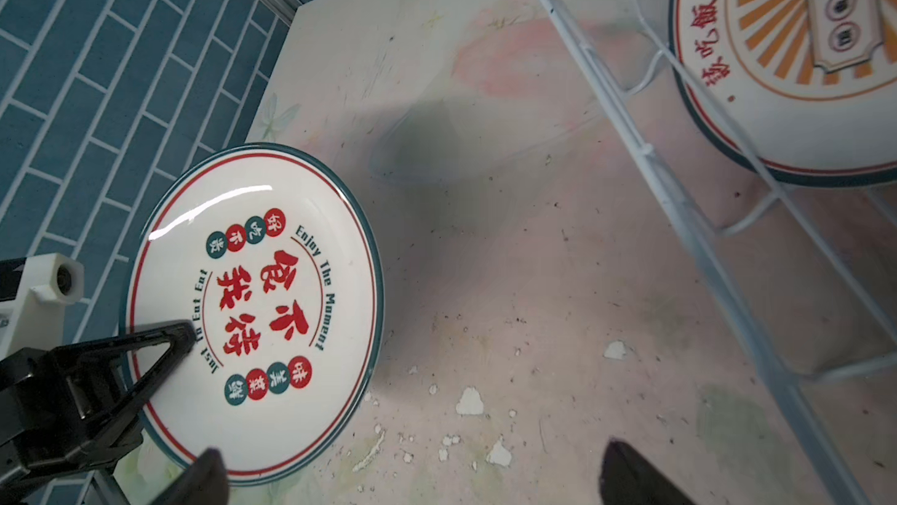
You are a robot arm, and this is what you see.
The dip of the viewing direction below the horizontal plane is 53°.
